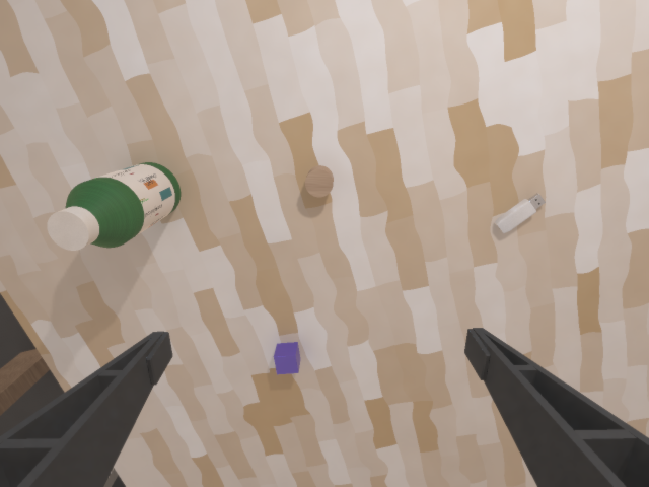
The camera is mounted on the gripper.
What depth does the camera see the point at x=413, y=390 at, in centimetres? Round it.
47
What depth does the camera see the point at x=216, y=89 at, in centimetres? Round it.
35
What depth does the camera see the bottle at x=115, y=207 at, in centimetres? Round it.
29
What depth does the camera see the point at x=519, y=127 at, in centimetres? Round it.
36
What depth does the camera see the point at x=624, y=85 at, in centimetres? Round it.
34
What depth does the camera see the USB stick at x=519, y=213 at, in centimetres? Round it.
38
